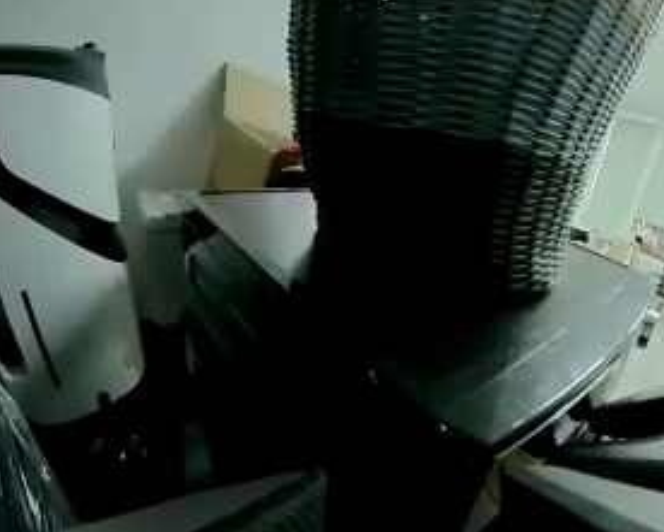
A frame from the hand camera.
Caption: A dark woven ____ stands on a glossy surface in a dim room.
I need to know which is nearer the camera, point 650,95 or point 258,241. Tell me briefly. The closer one is point 258,241.
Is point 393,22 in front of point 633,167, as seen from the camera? Yes.
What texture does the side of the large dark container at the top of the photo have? It has a woven, wicker-like texture.
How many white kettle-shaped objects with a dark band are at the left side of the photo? There is one.
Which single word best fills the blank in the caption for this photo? Basket
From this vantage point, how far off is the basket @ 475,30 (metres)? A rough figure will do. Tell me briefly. Close to 0.23 m.
